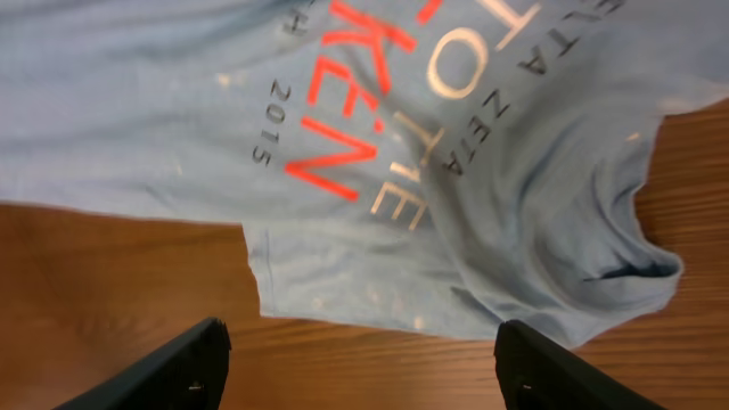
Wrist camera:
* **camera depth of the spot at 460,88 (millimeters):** 218
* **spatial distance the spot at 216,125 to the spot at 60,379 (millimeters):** 523
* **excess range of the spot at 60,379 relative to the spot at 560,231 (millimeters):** 305
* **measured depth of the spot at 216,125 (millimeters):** 283
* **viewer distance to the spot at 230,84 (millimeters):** 266
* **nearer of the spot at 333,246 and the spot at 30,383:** spot at 333,246
